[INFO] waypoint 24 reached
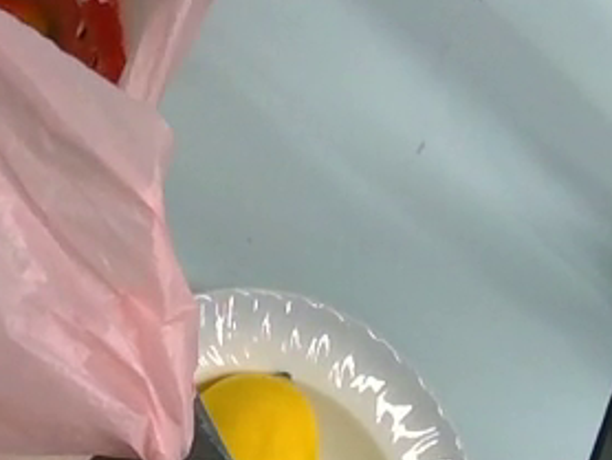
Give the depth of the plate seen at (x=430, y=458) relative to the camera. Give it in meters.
0.364

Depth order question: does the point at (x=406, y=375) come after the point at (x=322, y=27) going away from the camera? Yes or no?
no

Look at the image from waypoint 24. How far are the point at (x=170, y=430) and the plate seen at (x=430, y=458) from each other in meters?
0.276

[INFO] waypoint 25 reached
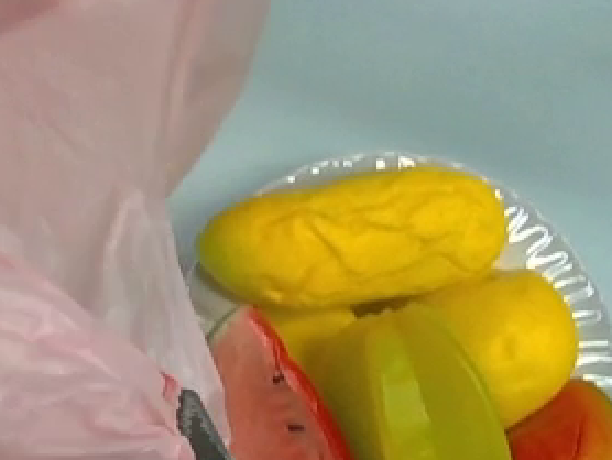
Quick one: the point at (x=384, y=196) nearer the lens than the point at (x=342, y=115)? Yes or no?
yes

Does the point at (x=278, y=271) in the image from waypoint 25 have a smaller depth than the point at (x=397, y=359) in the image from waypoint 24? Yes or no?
yes

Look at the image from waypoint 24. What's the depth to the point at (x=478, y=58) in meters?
0.488

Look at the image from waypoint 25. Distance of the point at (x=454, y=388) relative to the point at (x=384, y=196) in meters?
0.079

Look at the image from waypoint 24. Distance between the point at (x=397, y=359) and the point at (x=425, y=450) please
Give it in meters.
0.040

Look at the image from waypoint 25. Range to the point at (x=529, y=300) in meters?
0.353

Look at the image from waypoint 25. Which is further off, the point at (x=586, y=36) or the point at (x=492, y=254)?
point at (x=586, y=36)

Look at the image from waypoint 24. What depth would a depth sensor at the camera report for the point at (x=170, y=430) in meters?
0.106

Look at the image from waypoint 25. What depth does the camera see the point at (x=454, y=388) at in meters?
0.295

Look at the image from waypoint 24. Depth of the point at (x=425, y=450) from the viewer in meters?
0.364

